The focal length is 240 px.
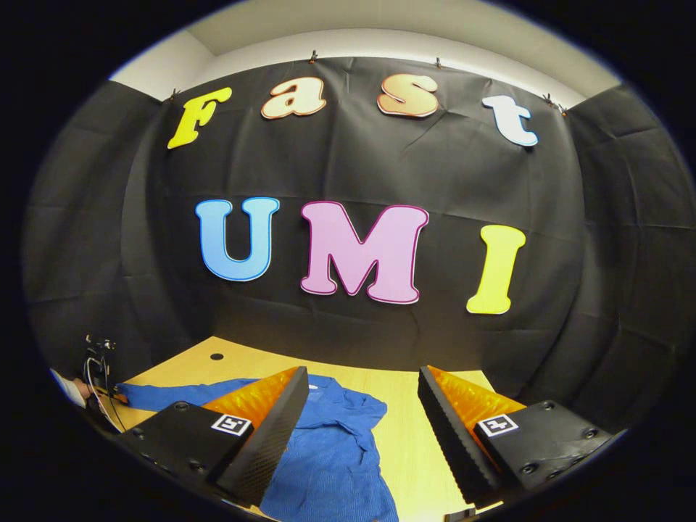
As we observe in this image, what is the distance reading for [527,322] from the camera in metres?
0.617

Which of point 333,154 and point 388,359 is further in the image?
point 388,359

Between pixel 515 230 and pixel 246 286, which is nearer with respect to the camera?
pixel 515 230

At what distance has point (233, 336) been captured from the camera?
83.5 centimetres

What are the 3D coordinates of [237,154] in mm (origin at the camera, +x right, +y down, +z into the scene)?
(-396, -426, 674)

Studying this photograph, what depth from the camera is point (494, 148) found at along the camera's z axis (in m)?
0.574

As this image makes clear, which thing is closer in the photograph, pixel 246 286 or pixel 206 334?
pixel 246 286

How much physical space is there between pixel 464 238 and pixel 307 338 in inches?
25.22

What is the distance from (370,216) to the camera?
2.148 feet

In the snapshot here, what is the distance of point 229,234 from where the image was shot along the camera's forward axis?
2.393 ft

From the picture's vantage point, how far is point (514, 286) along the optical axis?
61.4 centimetres

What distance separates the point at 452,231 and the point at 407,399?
23.61 inches

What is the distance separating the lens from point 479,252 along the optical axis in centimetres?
62.1

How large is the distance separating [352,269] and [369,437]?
0.533m

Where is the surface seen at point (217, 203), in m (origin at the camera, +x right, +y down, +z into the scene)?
(-0.466, -0.234, 0.711)

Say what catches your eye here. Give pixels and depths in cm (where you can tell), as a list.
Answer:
- table (403, 406): 54.7 cm
- garment (330, 449)

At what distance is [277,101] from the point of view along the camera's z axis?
625mm

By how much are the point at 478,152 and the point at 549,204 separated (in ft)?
1.097
